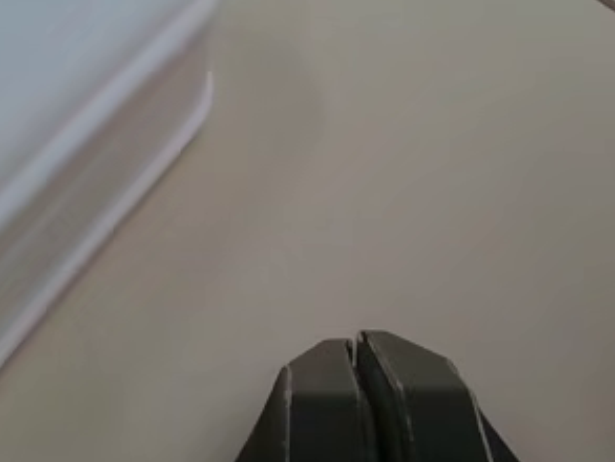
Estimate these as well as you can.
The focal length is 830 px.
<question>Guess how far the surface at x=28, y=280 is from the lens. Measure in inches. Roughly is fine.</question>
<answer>4</answer>
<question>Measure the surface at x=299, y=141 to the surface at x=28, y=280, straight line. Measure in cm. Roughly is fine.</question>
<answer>5</answer>
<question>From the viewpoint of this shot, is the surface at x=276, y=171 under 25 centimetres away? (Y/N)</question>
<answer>Y</answer>
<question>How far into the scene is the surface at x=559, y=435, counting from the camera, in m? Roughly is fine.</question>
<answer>0.10</answer>
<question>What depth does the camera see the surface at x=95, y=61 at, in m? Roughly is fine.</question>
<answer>0.09</answer>
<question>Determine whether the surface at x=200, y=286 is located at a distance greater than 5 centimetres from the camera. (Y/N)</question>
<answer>Y</answer>
